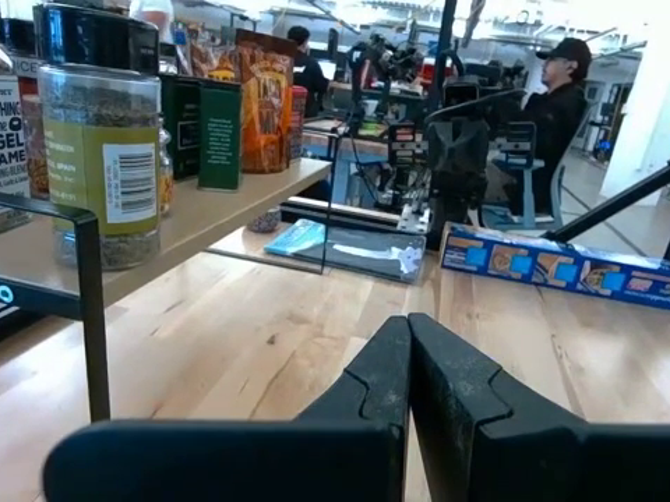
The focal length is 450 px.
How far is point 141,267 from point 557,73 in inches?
108.21

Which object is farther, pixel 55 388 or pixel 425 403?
pixel 55 388

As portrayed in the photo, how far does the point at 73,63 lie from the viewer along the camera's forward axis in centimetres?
17.7

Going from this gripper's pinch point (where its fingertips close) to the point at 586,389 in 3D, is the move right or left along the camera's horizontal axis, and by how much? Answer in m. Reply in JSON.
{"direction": "right", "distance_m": 0.225}

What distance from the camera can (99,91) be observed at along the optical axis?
18.2 cm

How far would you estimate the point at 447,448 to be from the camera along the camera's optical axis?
75 mm

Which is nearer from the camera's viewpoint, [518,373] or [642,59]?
[518,373]

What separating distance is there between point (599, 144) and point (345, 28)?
2.679m

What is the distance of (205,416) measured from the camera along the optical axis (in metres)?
0.338

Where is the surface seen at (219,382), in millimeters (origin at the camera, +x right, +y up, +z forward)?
(-93, -108, 375)

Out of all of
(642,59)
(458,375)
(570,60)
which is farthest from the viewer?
(642,59)

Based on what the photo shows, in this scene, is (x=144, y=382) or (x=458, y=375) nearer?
(x=458, y=375)

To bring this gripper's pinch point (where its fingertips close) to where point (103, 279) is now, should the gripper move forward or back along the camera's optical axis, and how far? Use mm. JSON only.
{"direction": "forward", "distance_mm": 91}

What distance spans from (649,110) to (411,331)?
4935mm

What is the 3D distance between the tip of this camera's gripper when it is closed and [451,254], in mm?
581

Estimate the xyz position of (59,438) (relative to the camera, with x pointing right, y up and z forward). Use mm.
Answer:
(-180, -123, 306)

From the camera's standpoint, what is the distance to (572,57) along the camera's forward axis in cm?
235.6

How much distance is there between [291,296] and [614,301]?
1.530 ft

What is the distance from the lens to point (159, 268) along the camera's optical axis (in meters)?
0.235

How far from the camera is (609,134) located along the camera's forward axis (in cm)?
426.7

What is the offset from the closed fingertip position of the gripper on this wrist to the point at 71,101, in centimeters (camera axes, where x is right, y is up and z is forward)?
(-12.0, 7.8, 7.3)

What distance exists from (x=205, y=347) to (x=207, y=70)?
0.249 m

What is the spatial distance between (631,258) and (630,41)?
14.399 feet

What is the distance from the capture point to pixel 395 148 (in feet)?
1.989

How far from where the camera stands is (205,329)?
0.449 metres

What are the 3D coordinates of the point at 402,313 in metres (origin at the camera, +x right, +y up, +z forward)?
(0.080, -0.073, 0.527)

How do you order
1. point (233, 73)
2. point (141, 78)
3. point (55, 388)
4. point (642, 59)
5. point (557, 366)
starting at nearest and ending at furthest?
1. point (141, 78)
2. point (55, 388)
3. point (233, 73)
4. point (557, 366)
5. point (642, 59)
